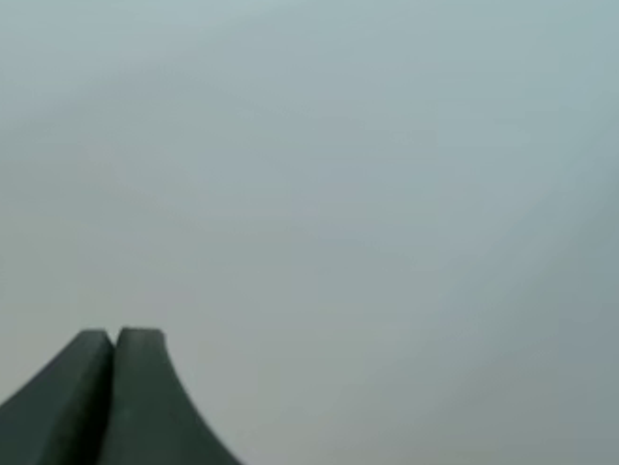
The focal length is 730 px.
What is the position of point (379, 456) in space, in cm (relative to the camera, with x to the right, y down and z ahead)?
(5.1, 17.1, 59.2)

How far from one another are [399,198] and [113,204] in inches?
7.77

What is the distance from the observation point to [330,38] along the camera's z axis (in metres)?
0.47

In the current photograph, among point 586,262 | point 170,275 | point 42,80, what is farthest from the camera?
point 586,262

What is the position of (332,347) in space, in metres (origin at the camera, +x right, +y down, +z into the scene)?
(0.015, 0.083, 0.552)

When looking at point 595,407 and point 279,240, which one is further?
point 595,407

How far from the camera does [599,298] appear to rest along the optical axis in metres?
0.58

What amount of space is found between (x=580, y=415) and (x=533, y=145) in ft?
0.74

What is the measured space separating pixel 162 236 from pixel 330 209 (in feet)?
0.38

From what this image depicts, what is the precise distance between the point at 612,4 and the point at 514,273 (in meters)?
0.20

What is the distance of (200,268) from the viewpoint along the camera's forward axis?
51.1cm

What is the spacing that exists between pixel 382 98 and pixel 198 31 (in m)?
0.13

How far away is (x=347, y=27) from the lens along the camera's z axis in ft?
1.55

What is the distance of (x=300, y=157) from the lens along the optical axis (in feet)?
1.63

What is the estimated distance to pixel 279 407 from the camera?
1.842ft

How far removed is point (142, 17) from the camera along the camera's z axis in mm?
444

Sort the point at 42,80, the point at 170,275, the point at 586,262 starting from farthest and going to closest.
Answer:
the point at 586,262
the point at 170,275
the point at 42,80

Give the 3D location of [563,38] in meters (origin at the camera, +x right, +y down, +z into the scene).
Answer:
(0.168, -0.131, 0.504)

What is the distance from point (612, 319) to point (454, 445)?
0.15m

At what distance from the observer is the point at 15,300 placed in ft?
1.62

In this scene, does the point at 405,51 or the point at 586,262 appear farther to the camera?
the point at 586,262

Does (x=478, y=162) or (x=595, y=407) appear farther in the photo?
(x=595, y=407)

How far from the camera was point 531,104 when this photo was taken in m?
0.52
